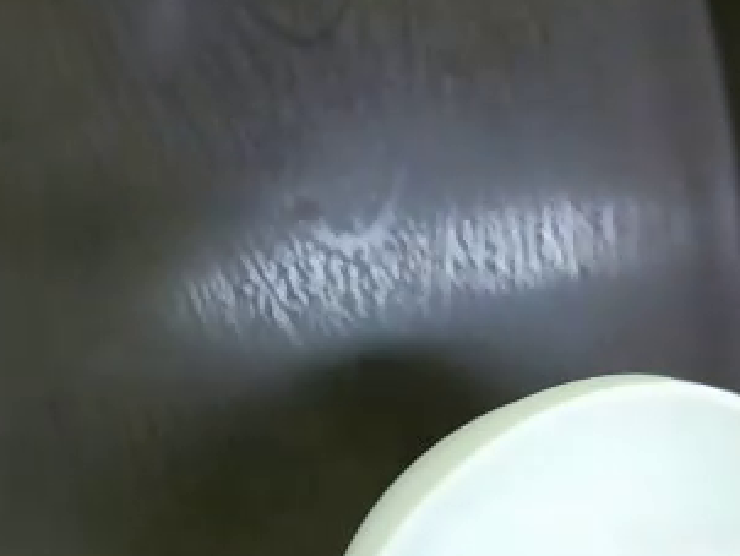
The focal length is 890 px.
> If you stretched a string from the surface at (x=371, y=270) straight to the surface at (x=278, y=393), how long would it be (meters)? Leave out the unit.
0.036
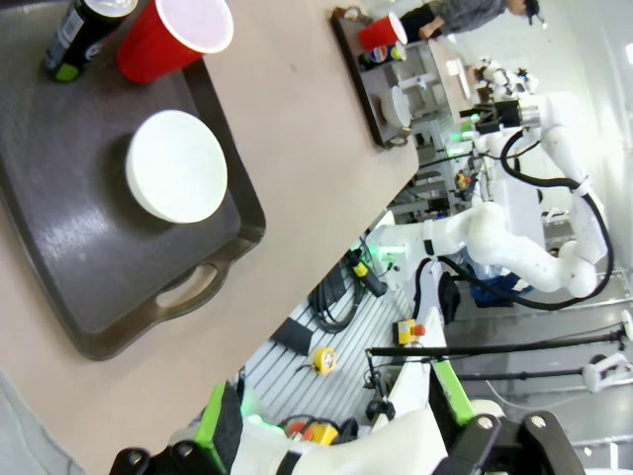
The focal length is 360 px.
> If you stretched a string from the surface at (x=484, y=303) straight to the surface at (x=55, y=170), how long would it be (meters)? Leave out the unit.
4.306
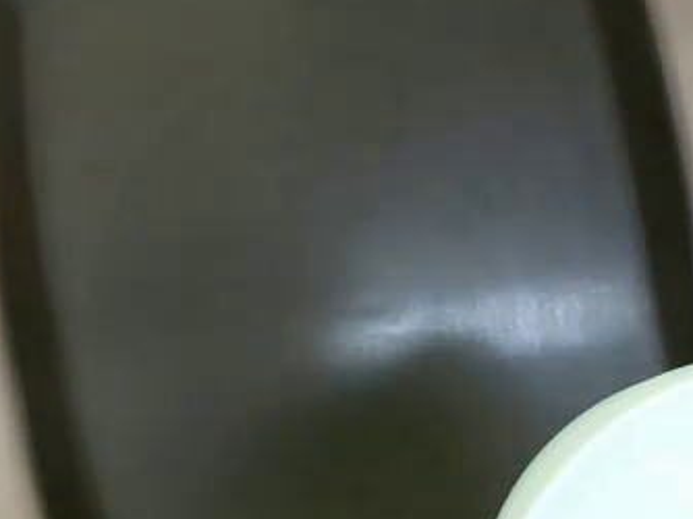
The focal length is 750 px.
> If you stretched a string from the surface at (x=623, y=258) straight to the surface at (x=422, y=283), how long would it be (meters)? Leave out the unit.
0.089
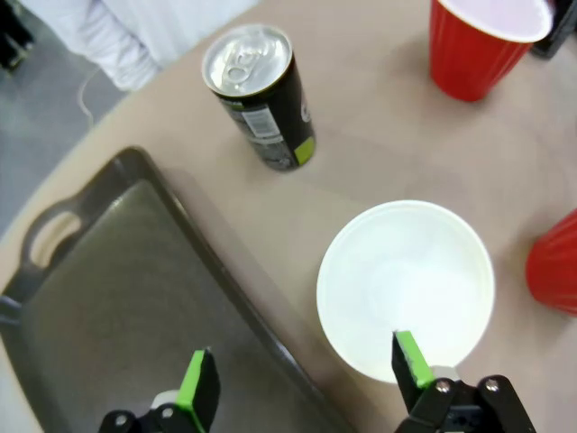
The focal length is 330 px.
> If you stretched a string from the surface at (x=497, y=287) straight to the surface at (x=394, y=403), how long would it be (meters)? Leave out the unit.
0.122
